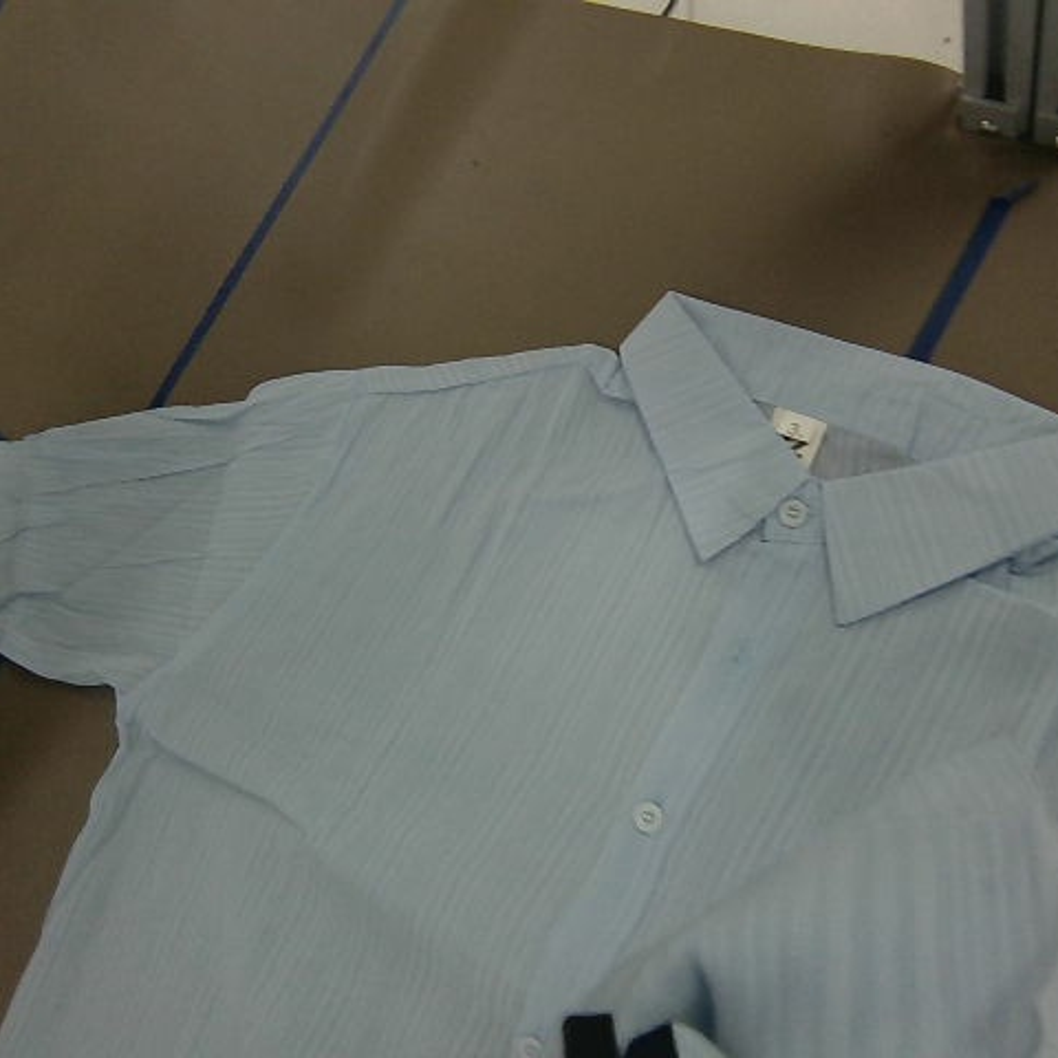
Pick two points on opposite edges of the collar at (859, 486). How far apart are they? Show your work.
Real size ≈ 17.9 cm
Opposite edges: (646, 426), (1044, 539)
Size in the image = √((1044 − 646)² + (539 − 426)²) = 414 px
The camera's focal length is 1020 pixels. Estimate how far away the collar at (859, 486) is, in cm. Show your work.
Depth = focal length × real size ÷ size in the image = 1020 × 17.9 ÷ 414 = 44.1 cm
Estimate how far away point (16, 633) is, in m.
0.607
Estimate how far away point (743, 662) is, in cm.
44.5
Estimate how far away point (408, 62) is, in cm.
63.4
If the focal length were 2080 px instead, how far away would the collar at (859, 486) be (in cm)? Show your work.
Depth = focal length × real size ÷ size in the image = 2080 × 17.9 ÷ 414 = 89.9 cm
